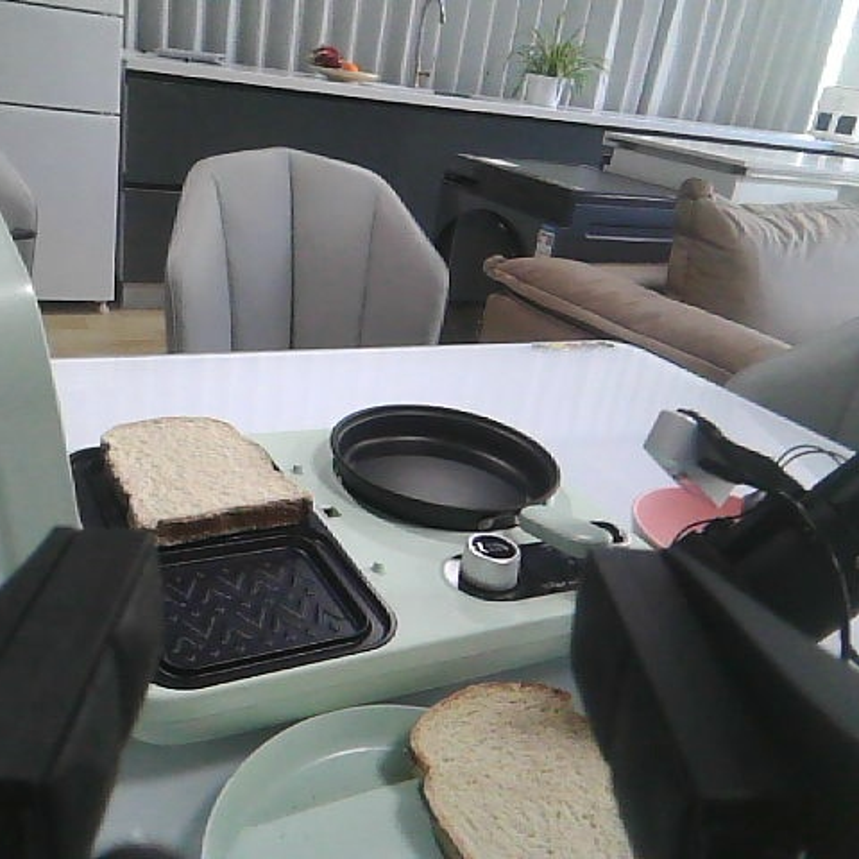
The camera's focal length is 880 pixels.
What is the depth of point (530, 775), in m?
0.422
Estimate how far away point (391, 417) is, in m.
0.688
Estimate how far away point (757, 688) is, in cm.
8.0
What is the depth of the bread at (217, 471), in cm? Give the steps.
Physical span ≈ 10.1 cm
Endpoints: (118, 489), (273, 462)
Apparent span = sqrt((273 - 118)^2 + (489 - 462)^2) = 157 px
Distance from the camera = focal length * physical span / apparent span = 880 * 10.1 / 157 = 56.6 cm
